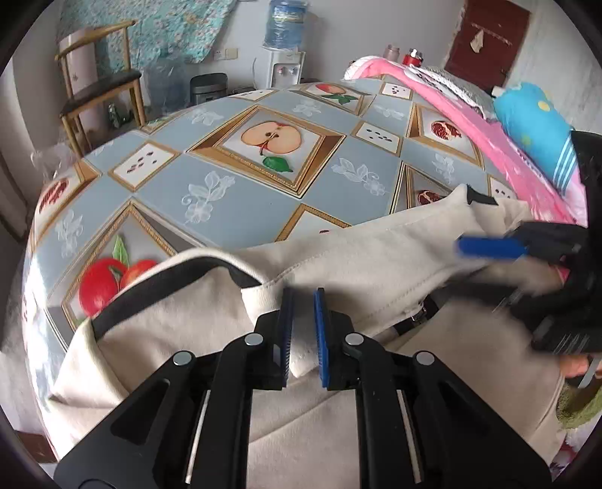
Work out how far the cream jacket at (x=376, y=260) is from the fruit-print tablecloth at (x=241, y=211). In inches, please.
4.1
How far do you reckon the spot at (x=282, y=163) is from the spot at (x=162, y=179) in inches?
4.6
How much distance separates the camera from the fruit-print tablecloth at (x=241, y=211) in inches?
6.7
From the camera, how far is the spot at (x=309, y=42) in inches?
51.0
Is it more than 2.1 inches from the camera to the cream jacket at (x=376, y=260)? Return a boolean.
True
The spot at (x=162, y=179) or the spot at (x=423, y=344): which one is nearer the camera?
spot at (x=423, y=344)
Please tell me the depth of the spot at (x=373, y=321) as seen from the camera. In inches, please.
4.6
